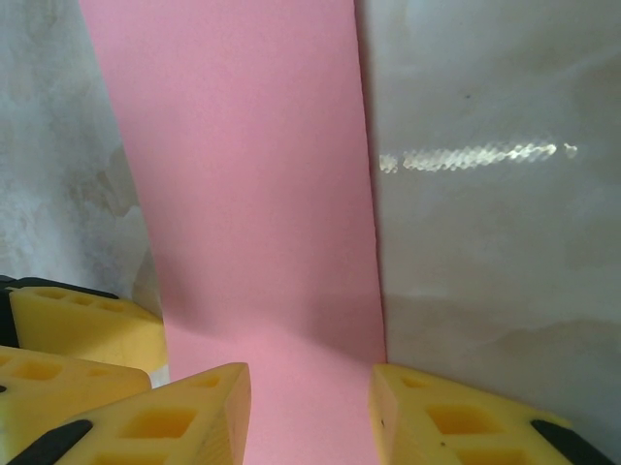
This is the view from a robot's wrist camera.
### Along the gripper's pointing direction, how far is the fingertip plane from the thin pink-red paper sheet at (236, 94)?
Around 1.6 inches to go.

